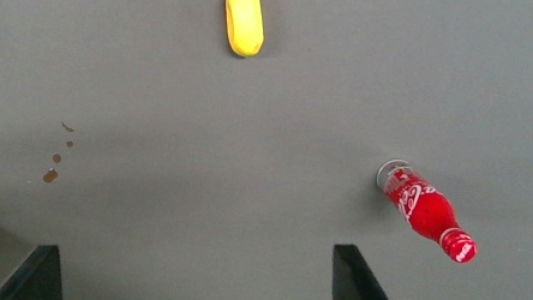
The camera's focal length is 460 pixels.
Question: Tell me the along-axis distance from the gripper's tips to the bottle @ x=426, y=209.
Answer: about 32.9cm

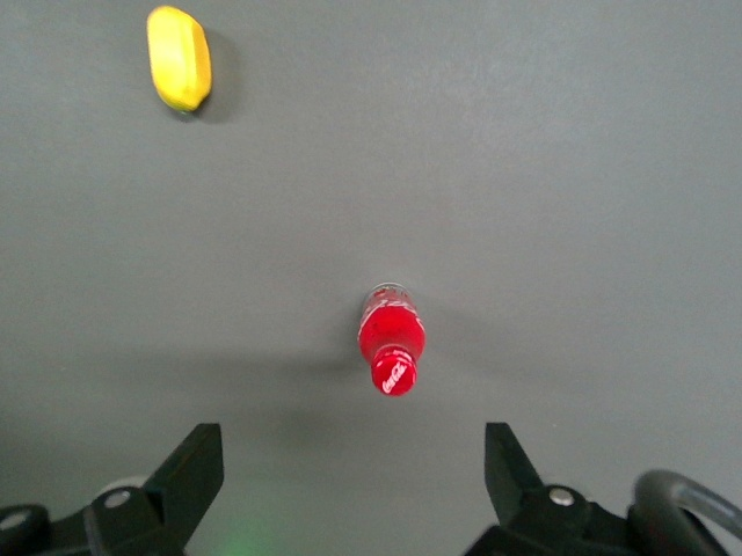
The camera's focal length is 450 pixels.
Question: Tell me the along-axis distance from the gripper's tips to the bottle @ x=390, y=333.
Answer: about 14.6cm

